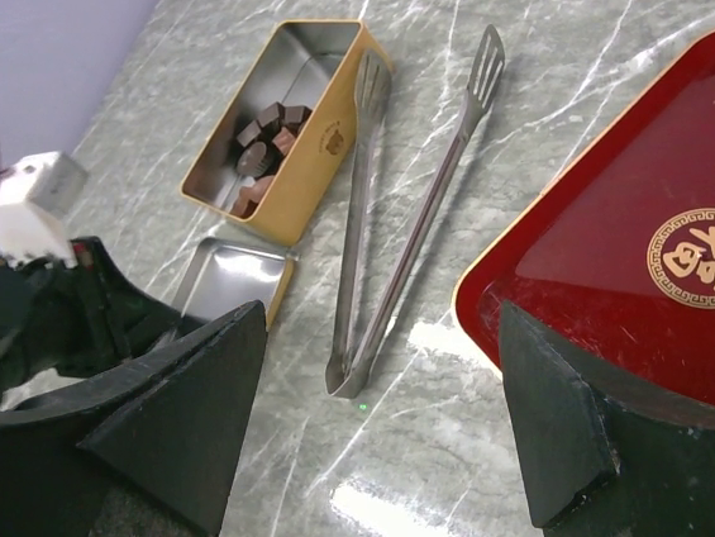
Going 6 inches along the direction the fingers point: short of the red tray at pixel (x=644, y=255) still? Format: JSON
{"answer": false}

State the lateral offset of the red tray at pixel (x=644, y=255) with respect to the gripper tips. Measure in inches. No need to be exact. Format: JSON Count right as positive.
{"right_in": 5}

